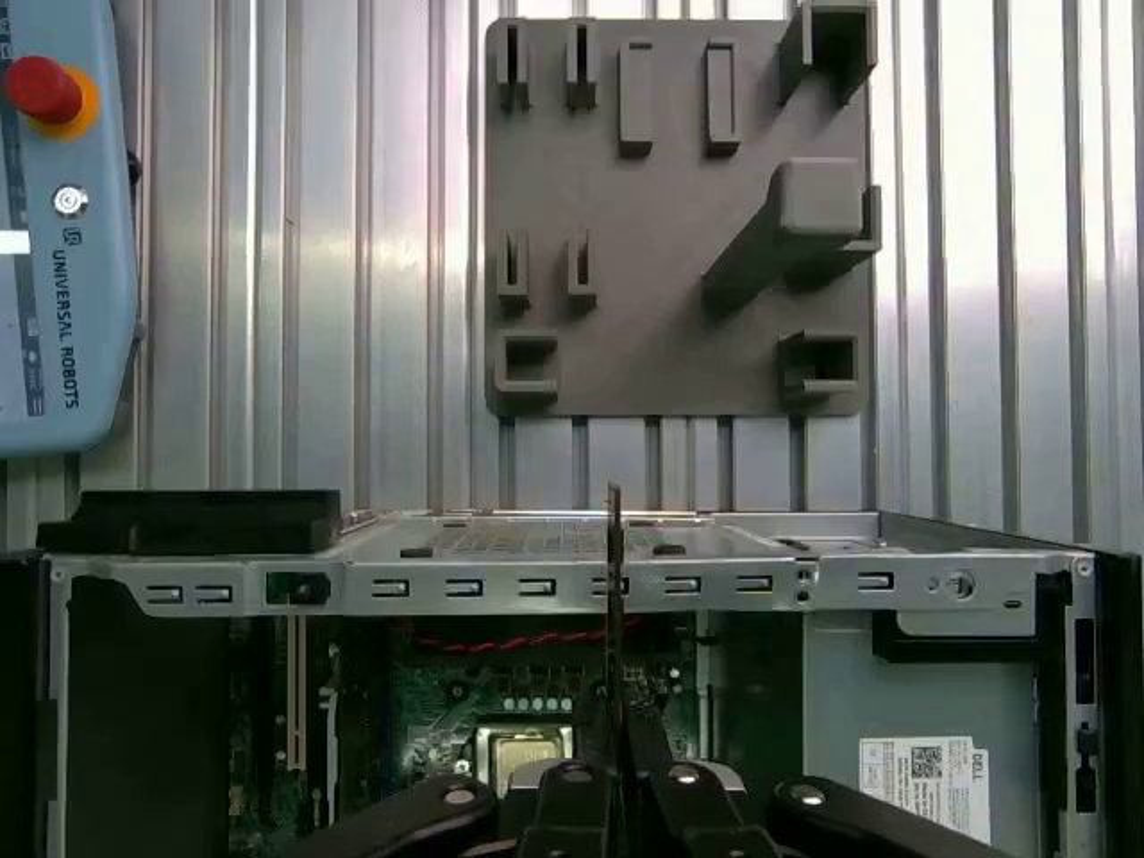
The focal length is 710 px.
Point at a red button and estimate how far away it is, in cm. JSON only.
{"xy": [45, 93], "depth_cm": 33.3}
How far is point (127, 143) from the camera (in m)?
0.383
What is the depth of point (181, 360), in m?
0.381
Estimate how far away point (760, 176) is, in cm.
39.1
